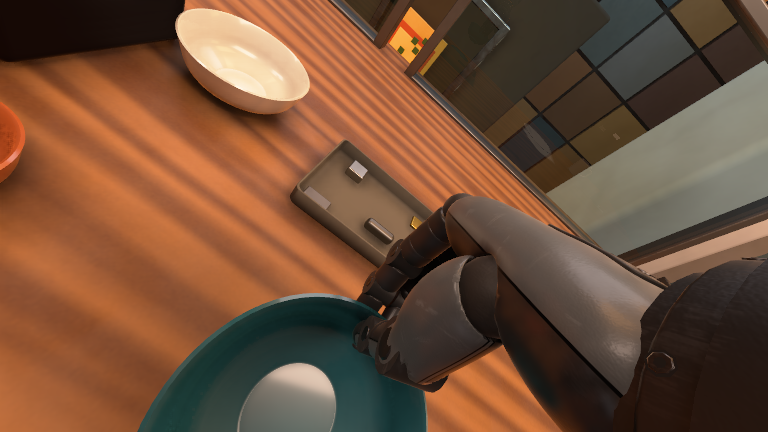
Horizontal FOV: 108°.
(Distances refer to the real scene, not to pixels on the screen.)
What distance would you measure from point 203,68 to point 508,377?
59.3 cm

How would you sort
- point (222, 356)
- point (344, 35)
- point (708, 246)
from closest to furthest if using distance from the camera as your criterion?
point (222, 356), point (344, 35), point (708, 246)

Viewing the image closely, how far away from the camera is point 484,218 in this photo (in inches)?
3.95

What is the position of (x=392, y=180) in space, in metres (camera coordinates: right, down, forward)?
(0.015, -0.061, 0.492)

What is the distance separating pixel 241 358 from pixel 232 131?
31.8 centimetres

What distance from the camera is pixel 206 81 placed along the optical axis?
0.347 meters

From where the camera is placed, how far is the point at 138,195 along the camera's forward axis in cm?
27.3

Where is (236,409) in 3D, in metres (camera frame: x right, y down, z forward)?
(-0.081, 0.107, 0.157)

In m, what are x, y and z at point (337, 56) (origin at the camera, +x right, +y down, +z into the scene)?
(-0.112, -0.384, 0.685)

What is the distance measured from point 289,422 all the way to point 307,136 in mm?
395

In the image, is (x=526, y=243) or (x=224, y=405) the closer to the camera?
(x=526, y=243)

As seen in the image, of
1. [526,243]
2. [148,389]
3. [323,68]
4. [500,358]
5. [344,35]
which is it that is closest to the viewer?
[526,243]

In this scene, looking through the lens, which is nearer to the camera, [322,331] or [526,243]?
[526,243]

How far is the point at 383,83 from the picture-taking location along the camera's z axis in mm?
762

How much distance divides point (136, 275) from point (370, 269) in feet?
0.805

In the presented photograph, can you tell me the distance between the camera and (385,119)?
2.158 feet

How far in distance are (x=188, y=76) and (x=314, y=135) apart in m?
0.182

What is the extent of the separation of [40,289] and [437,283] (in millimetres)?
288

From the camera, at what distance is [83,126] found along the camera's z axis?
0.908ft

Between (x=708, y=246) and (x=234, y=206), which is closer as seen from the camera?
(x=234, y=206)

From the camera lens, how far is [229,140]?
0.369 meters

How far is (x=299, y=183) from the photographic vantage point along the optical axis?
36.0 cm

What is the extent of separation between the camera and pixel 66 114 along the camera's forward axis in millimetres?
274
